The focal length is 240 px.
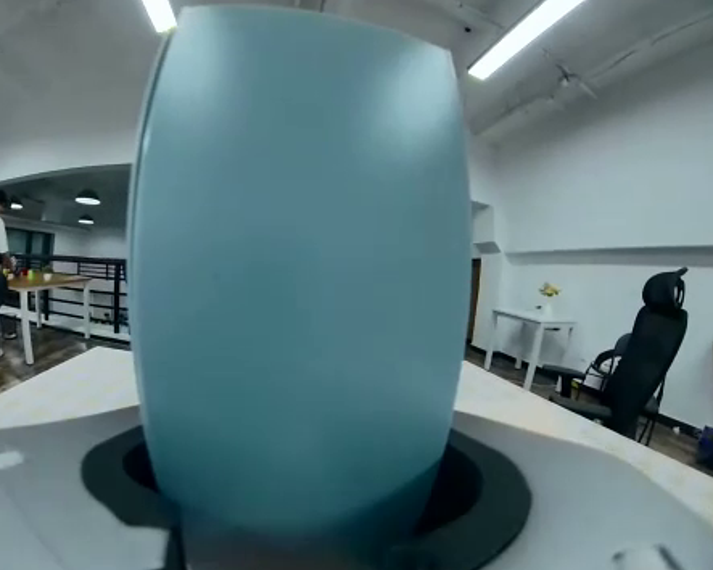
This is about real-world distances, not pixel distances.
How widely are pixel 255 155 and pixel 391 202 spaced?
34mm

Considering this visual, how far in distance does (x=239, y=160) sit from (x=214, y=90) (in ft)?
0.065

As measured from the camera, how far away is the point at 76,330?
168.3 cm

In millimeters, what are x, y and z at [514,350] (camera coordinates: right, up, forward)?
(2104, -843, 3040)

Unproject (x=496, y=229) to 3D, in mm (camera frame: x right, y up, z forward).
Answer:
(1909, 725, 3170)

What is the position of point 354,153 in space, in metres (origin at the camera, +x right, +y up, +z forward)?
(0.001, 0.031, 0.055)

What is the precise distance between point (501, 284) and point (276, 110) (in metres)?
3.716

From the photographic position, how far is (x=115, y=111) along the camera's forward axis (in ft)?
5.275

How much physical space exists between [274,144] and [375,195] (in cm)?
2.6

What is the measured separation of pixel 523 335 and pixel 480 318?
2.311 feet

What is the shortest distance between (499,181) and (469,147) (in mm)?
629

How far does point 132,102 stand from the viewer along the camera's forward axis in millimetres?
1672

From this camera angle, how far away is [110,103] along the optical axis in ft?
5.105

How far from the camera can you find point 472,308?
148.63 inches

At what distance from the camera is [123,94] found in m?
1.596

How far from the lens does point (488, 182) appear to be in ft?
10.321

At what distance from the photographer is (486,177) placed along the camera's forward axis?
3139 millimetres

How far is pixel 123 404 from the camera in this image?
0.280 metres
